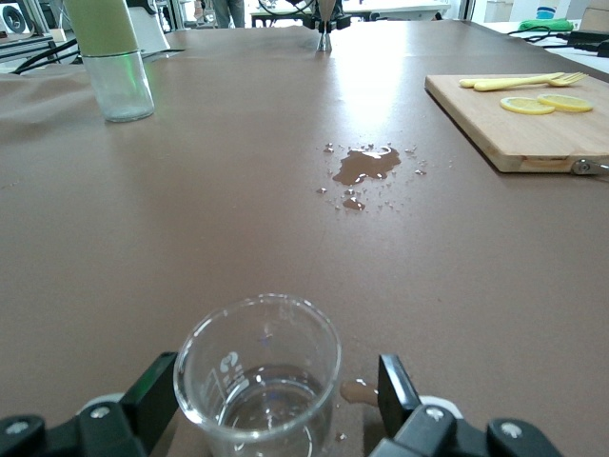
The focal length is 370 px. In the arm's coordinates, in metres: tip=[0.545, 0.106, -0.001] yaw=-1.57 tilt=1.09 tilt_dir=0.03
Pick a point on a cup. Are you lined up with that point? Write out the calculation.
Cup: pixel (257, 368)
Going straight down, the gripper lands at: (282, 364)
Error right in the picture ≈ -0.011 m
Error up in the picture ≈ -0.004 m
Picture right, in the arm's axes = (cos(yaw), sin(yaw)) = (cos(-1.57), sin(-1.57)) = (0.001, -1.000)
Picture up, in the arm's axes = (-sin(yaw), cos(yaw)) = (1.000, 0.001)
Move = error right × picture right + error up × picture up = -0.011 × (0.001, -1.000) + (-0.004) × (1.000, 0.001) = (-0.004, 0.011) m
New position = tip + move = (0.545, 0.106) + (-0.004, 0.011) = (0.541, 0.117) m
Distance to move = √((-0.004)² + 0.011²) = 0.012 m
Lined up (within 0.02 m)? 0.012 < 0.02, so yes
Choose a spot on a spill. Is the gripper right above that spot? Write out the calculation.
Spill: pixel (356, 390)
Going straight down, the gripper lands at: (282, 364)
Error right in the picture ≈ 0.032 m
Error up in the picture ≈ -0.008 m
Picture right, in the arm's axes = (cos(yaw), sin(yaw)) = (cos(-1.57), sin(-1.57)) = (0.001, -1.000)
Picture up, in the arm's axes = (-sin(yaw), cos(yaw)) = (1.000, 0.001)
Move = error right × picture right + error up × picture up = 0.032 × (0.001, -1.000) + (-0.008) × (1.000, 0.001) = (-0.008, -0.032) m
New position = tip + move = (0.545, 0.106) + (-0.008, -0.032) = (0.537, 0.074) m
Distance to move = √((-0.008)² + (-0.032)²) = 0.033 m
Lined up (within 0.02 m)? 0.033 ≥ 0.02, so no
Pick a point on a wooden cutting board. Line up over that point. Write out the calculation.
Wooden cutting board: pixel (523, 143)
Going straight down, the gripper lands at: (282, 364)
Error right in the picture ≈ 0.216 m
Error up in the picture ≈ 0.223 m
Picture right, in the arm's axes = (cos(yaw), sin(yaw)) = (cos(-1.57), sin(-1.57)) = (0.001, -1.000)
Picture up, in the arm's axes = (-sin(yaw), cos(yaw)) = (1.000, 0.001)
Move = error right × picture right + error up × picture up = 0.216 × (0.001, -1.000) + 0.223 × (1.000, 0.001) = (0.223, -0.216) m
New position = tip + move = (0.545, 0.106) + (0.223, -0.216) = (0.768, -0.110) m
Distance to move = √(0.223² + (-0.216)²) = 0.310 m
Lined up already (within 0.02 m)? 0.310 ≥ 0.02, so no
